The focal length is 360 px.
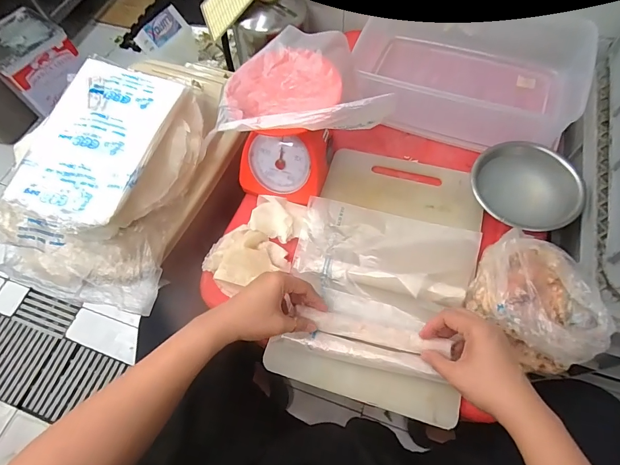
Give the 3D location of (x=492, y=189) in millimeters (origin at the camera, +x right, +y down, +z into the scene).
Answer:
(288, -68, 571)

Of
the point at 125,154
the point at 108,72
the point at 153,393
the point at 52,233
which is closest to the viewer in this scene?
the point at 153,393

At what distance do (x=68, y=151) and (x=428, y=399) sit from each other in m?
0.603

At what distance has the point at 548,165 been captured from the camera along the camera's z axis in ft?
1.886

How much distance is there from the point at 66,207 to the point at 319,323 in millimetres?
374

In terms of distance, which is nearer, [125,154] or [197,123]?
[125,154]

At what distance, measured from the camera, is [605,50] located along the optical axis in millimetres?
655

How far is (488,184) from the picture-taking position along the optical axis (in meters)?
0.574

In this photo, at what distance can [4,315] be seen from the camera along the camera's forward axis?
46.82 inches

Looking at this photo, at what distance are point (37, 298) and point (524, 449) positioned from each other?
4.627 ft

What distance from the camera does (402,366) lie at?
461 mm

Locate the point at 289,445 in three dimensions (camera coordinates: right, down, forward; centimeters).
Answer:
(-2.7, 28.7, 48.5)

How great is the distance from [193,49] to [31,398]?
1.129 meters

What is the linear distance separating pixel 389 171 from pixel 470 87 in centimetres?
27.3

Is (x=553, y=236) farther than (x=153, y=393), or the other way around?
(x=553, y=236)

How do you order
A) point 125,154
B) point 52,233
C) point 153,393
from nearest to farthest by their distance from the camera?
point 153,393, point 52,233, point 125,154

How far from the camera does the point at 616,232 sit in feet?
1.575

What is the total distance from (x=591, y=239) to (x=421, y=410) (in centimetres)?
33.8

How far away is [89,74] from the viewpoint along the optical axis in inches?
23.09

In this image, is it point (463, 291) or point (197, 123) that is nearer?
point (463, 291)

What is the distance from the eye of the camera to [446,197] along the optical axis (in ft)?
1.966

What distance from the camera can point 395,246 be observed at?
528mm

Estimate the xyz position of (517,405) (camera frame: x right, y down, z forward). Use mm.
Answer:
(202, 169, 352)
